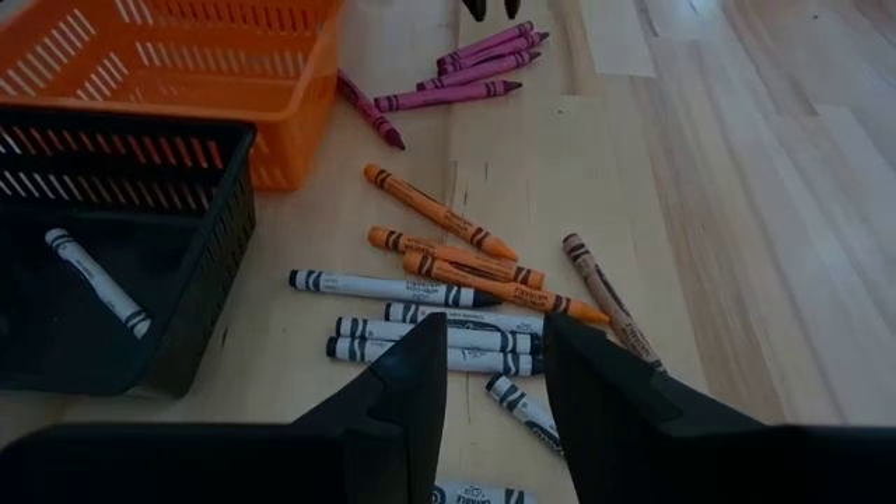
Of the two ends of the x-interval covering the white crayon near [114, 296] and the grey-white crayon near [508, 394], which, left or right, is set by the grey-white crayon near [508, 394]? right
Is the gripper's horizontal pixel coordinate smaller or larger than the white crayon near [114, 296]'s, when x is measured from the right edge of the camera image? smaller
Which way, left or right, should the robot turn its wrist to bring the orange tray near [198, 58] to the middle of the picture? left
